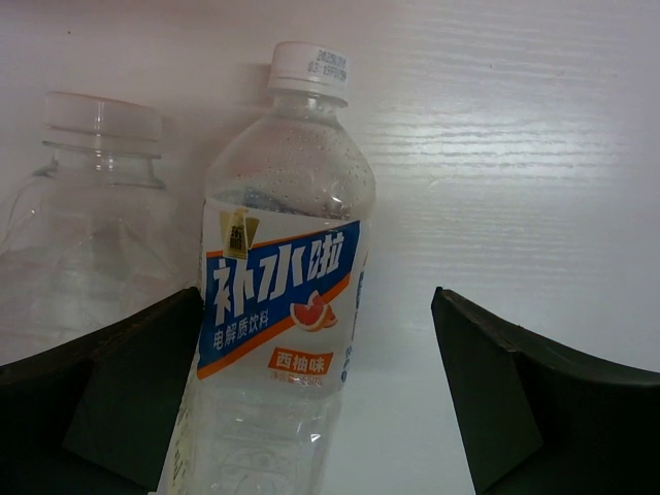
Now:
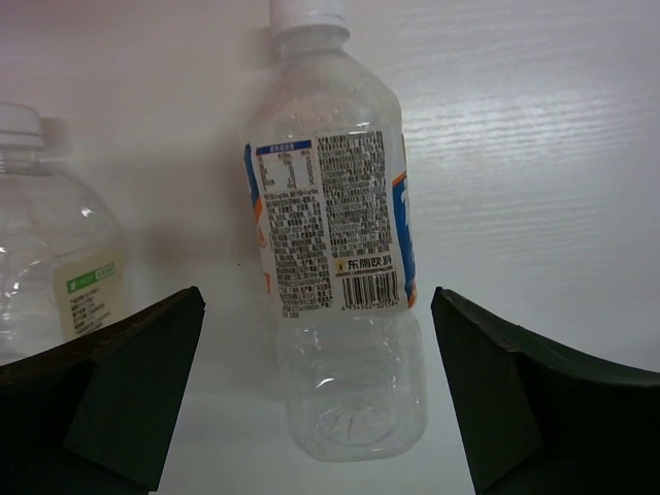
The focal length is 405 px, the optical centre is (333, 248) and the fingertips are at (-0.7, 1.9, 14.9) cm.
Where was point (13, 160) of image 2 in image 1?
[123, 167]
